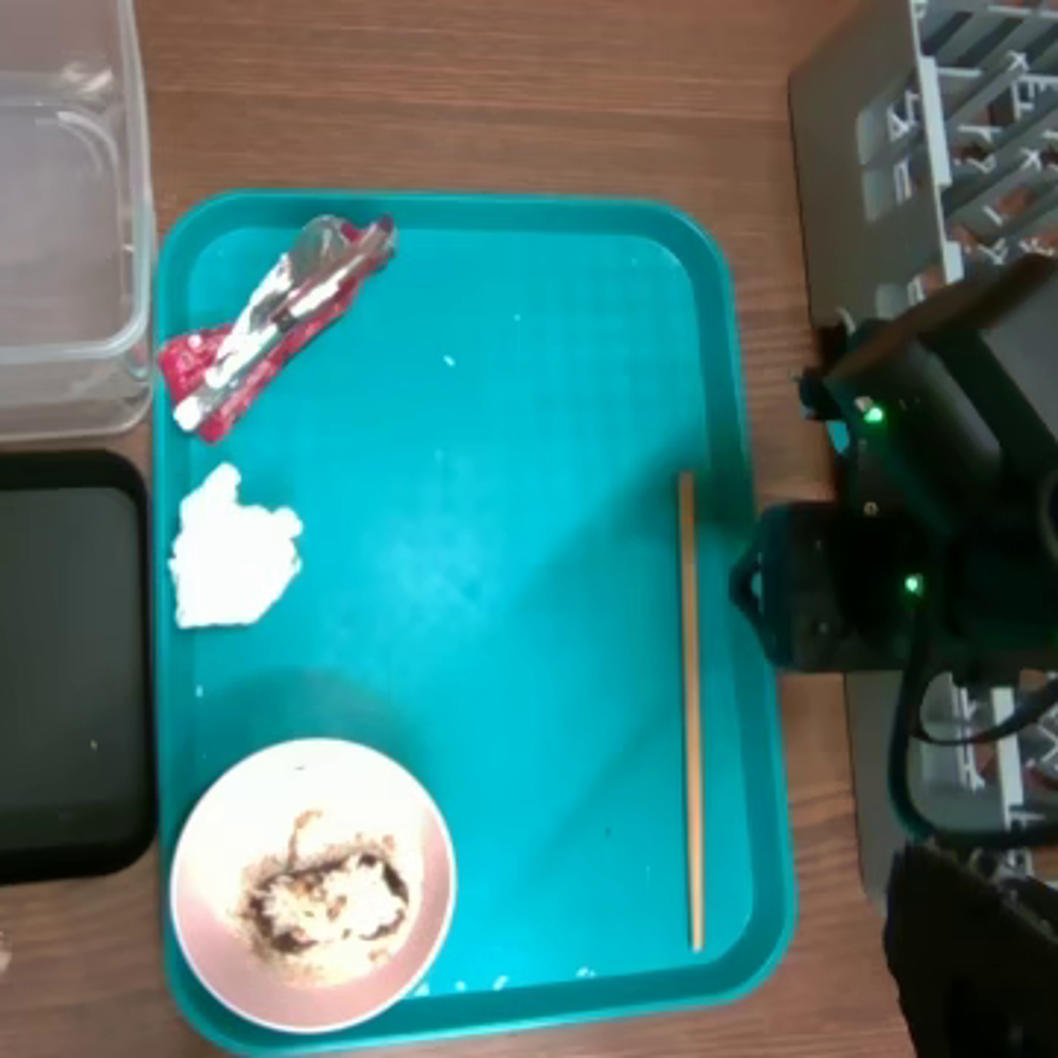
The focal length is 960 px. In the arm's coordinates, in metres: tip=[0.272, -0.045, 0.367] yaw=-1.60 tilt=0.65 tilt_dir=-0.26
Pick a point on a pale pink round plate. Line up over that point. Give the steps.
Pale pink round plate: pixel (327, 777)
Where the gripper would land: (300, 740)
Error right in the picture ≈ 0.014 m
Error up in the picture ≈ -0.018 m
Picture right, in the arm's axes = (cos(yaw), sin(yaw)) = (cos(-1.60), sin(-1.60)) = (-0.029, -1.000)
Picture up, in the arm's axes = (-sin(yaw), cos(yaw)) = (1.000, -0.029)
Move = error right × picture right + error up × picture up = 0.014 × (-0.029, -1.000) + (-0.018) × (1.000, -0.029) = (-0.018, -0.013) m
New position = tip + move = (0.272, -0.045) + (-0.018, -0.013) = (0.254, -0.058) m
Length of the move = √((-0.018)² + (-0.013)²) = 0.022 m
Already lined up (within 0.02 m)? 0.022 ≥ 0.02, so no
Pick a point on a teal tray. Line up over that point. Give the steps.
Teal tray: pixel (477, 430)
Where the gripper would land: (300, 740)
Error right in the picture ≈ 0.086 m
Error up in the picture ≈ 0.156 m
Picture right, in the arm's axes = (cos(yaw), sin(yaw)) = (cos(-1.60), sin(-1.60)) = (-0.029, -1.000)
Picture up, in the arm's axes = (-sin(yaw), cos(yaw)) = (1.000, -0.029)
Move = error right × picture right + error up × picture up = 0.086 × (-0.029, -1.000) + 0.156 × (1.000, -0.029) = (0.154, -0.091) m
New position = tip + move = (0.272, -0.045) + (0.154, -0.091) = (0.426, -0.136) m
Length of the move = √(0.154² + (-0.091)²) = 0.179 m
Already lined up (within 0.02 m)? 0.179 ≥ 0.02, so no
